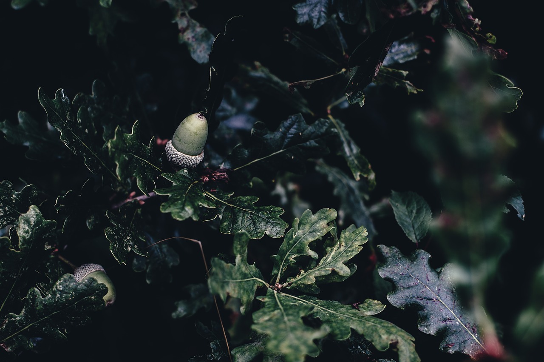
Relative to the camera, is the green oak leaf located at (430, 299) farther off than the pale mottled leaf located at (236, 275)? True or false?
true
How much farther from the viewer is the spot at pixel (130, 303) than the thin twig located at (207, 275)?
Roughly 6.4cm.
If you measured straight from the thin twig located at (207, 275) to the pale mottled leaf located at (236, 275) with a ruler, what would you get?
I'd say 4.3cm.
Based on this photo, what's the distance between the spot at pixel (130, 303) and the green oak leaf located at (430, 299)?
They're about 18.6cm apart.
the green acorn located at (188, 142) vs the spot at pixel (540, 237), which is further away
The spot at pixel (540, 237) sits farther back.
I'm wondering how far the spot at pixel (329, 89) is from the green acorn located at (188, 142).
Around 11.8cm, point to point.
distance from camera to the spot at pixel (540, 169)?
Its depth is about 29.7cm.
